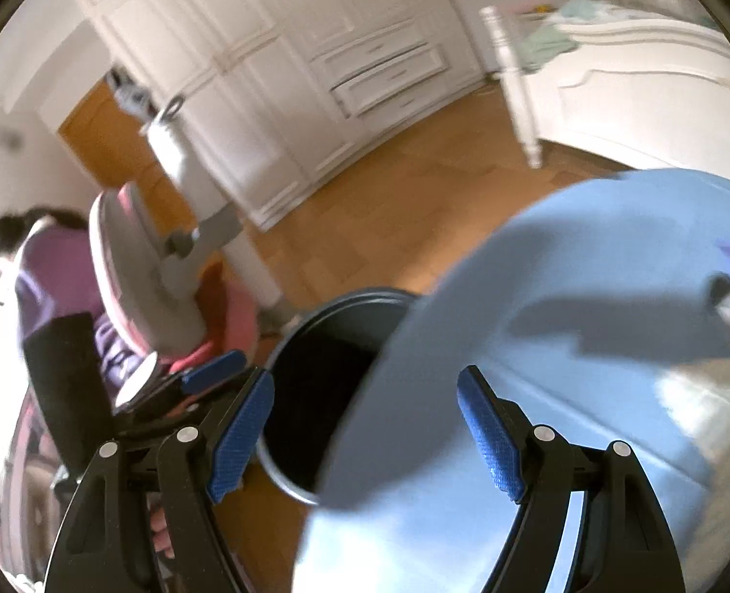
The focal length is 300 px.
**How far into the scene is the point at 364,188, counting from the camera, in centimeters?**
161.0

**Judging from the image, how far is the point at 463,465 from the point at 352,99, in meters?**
2.017

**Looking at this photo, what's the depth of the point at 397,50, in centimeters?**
153.7

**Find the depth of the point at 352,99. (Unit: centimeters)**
162.5

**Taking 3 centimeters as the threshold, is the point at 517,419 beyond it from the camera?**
yep

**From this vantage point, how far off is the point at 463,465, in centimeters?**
13.6

